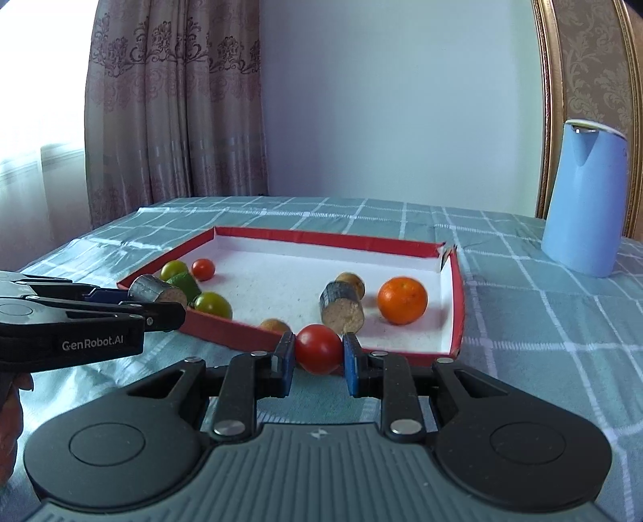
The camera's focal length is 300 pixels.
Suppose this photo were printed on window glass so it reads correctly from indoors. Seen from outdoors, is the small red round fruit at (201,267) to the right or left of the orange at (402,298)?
right

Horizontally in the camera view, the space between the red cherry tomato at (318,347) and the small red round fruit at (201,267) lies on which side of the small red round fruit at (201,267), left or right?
right

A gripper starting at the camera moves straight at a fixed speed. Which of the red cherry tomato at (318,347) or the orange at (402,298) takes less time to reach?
the red cherry tomato

